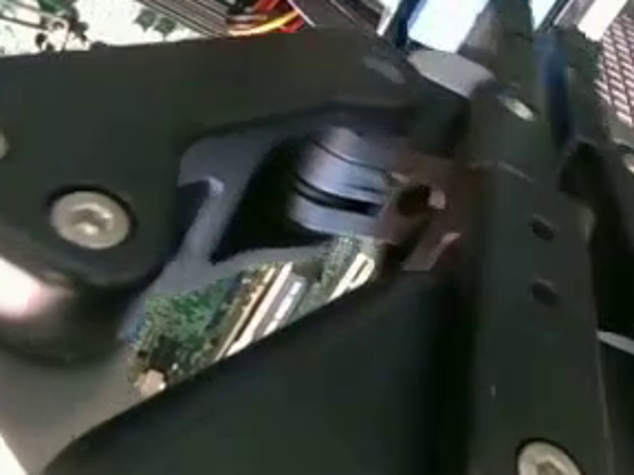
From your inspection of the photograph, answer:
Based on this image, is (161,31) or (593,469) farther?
(161,31)

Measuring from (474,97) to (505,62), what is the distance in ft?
0.053

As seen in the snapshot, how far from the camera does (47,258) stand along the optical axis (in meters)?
0.071

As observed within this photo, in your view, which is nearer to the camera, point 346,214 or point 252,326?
point 346,214

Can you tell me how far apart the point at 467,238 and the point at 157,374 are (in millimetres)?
357

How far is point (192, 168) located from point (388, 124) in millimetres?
29

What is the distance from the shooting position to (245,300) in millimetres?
341

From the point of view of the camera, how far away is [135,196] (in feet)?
0.259

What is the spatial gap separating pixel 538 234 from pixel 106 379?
1.74 inches

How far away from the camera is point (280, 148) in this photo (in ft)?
0.335

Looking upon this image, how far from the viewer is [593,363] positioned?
76 mm

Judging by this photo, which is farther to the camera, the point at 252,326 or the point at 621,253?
the point at 252,326

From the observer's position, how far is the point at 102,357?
0.078m

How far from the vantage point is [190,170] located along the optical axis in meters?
0.090

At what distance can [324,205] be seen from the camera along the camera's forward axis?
0.363 feet

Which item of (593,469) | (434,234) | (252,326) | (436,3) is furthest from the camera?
(252,326)

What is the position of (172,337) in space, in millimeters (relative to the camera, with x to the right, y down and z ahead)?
(-67, 46, 441)

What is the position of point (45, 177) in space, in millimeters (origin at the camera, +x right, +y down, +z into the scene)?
(-22, -5, 77)

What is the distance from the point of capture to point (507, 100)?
0.116 meters

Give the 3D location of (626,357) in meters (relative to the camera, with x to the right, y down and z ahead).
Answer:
(0.032, 0.013, 0.089)

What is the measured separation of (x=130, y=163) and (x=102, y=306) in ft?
0.050

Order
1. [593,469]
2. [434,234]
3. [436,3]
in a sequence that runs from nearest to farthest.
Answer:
[593,469]
[434,234]
[436,3]
